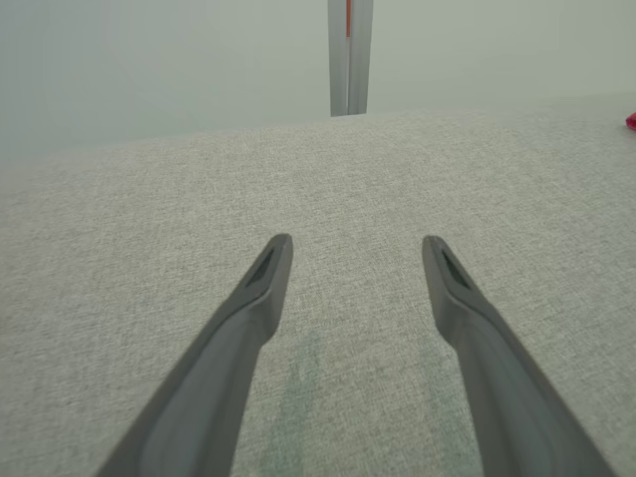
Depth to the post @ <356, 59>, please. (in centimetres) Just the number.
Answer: 57.0
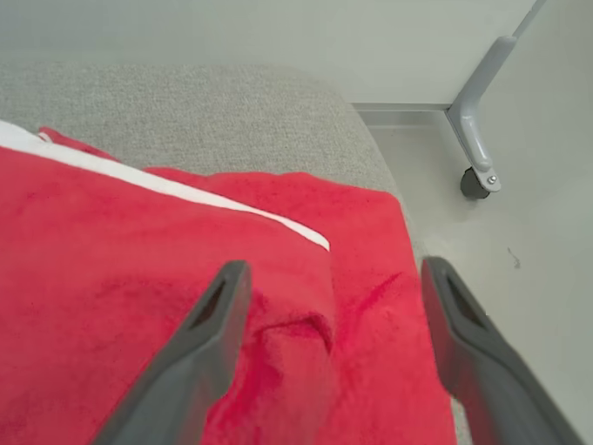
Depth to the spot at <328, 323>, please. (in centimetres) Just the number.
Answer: 18.9
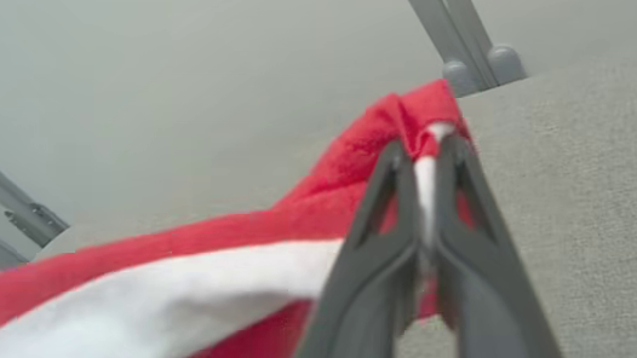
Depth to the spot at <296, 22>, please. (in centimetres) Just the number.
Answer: 83.0
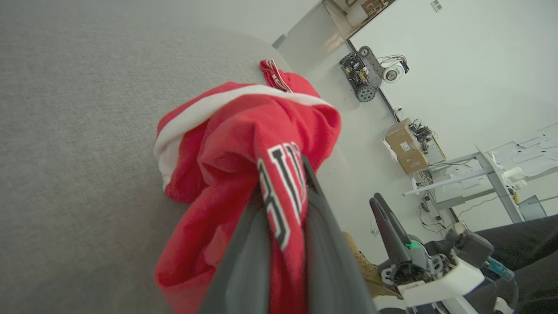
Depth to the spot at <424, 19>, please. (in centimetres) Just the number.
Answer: 264.8
